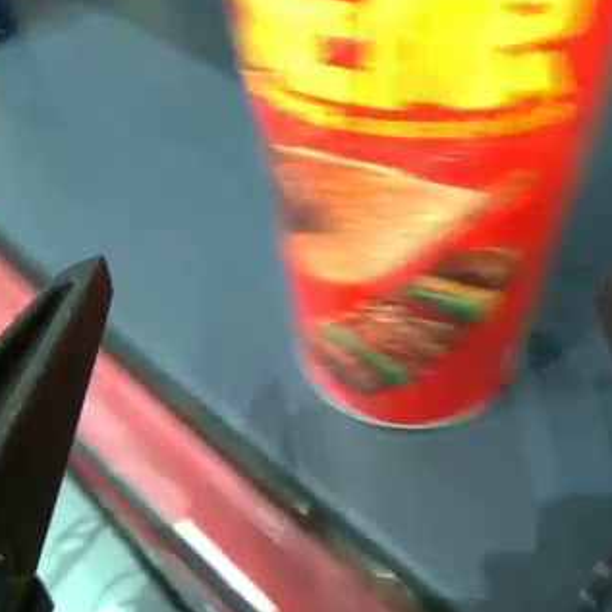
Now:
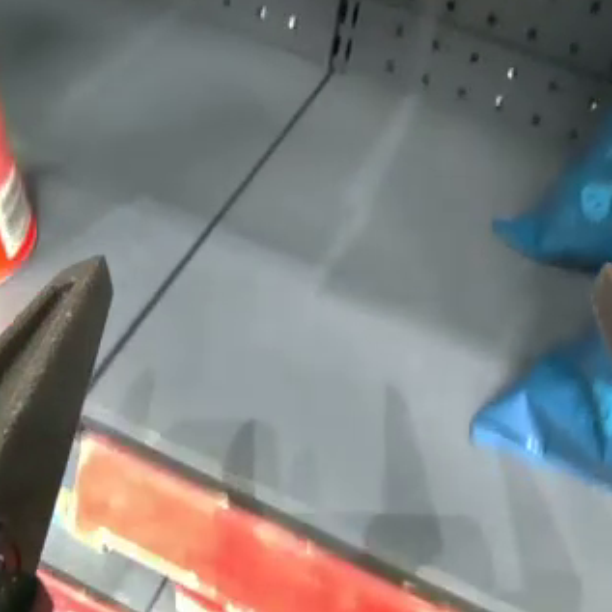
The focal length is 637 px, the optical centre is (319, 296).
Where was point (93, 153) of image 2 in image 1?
hidden
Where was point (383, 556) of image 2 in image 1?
out of view
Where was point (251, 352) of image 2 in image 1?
out of view
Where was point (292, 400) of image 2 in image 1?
out of view
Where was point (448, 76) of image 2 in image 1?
out of view
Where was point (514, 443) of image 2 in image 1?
out of view
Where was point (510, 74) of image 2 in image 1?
out of view
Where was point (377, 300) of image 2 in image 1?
out of view
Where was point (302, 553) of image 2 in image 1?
out of view
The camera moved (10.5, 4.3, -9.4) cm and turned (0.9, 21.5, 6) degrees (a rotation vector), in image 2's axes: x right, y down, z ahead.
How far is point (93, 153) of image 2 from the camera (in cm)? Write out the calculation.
Same point in image 1: hidden, so can't triangulate
Estimated depth ≈ 35.9 cm
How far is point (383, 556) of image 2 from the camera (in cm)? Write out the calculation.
Same point in image 1: out of view, so can't triangulate
Estimated depth ≈ 24.4 cm
